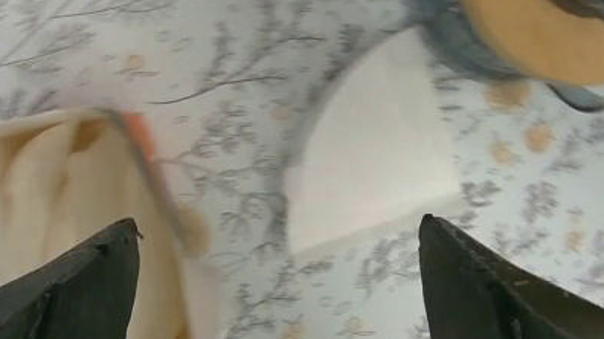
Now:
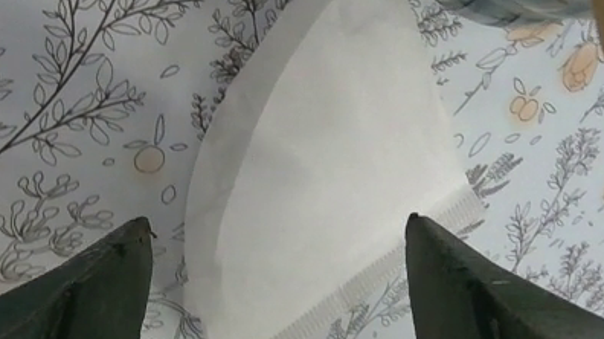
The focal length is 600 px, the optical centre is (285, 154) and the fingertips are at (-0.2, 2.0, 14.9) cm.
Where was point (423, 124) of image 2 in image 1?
[432, 139]
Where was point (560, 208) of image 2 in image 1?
[532, 239]
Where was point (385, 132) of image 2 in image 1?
[407, 135]
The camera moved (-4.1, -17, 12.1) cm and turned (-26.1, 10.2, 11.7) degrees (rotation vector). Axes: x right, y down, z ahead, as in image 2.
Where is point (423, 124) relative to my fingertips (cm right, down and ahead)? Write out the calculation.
In image 1: (432, 139)
Lens distortion: small
With the camera's turn undone = (432, 139) rotated by (26.1, -10.2, -11.7) degrees = (296, -176)
Shift in y = -176 - 124 = -300 px
Pixels from centre = -176 - 154 = -330 px
Depth = (focal length · move down - pixels from centre · move ahead) / shift = (600 · (-17) - (-330) · 12.1) / (-300) = (-10200 - (-3993)) / (-300) = -6207 / (-300) = 20.7 cm
Right of the camera = (x - centre x) · depth / focal length = (423 - 285) · 20.7 / 600 = 4.8 cm
Down from the camera = (y - centre y) · depth / focal length = (124 - 154) · 20.7 / 600 = -1.0 cm
Offset = (right, down, depth) - fingertips = (4.8, -1.0, 20.7) - (-0.2, 2.0, 14.9) = (5.0, -3.0, 5.8) cm
Would the fingertips close on that exact spot? no
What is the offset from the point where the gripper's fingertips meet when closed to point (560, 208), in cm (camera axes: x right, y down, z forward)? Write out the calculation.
In image 1: (532, 239)
Lens distortion: small
With the camera's turn undone = (532, 239) rotated by (26.1, -10.2, -11.7) degrees = (407, -80)
Shift in y = -80 - 208 = -288 px
Pixels from centre = -80 - 154 = -234 px
Depth = (focal length · move down - pixels from centre · move ahead) / shift = (600 · (-17) - (-234) · 12.1) / (-288) = (-10200 - (-2831.4)) / (-288) = -7368.6 / (-288) = 25.6 cm
Right of the camera = (x - centre x) · depth / focal length = (560 - 285) · 25.6 / 600 = 11.7 cm
Down from the camera = (y - centre y) · depth / focal length = (208 - 154) · 25.6 / 600 = 2.3 cm
Offset = (right, down, depth) - fingertips = (11.7, 2.3, 25.6) - (-0.2, 2.0, 14.9) = (11.9, 0.3, 10.7) cm
Would the fingertips close on that exact spot? no
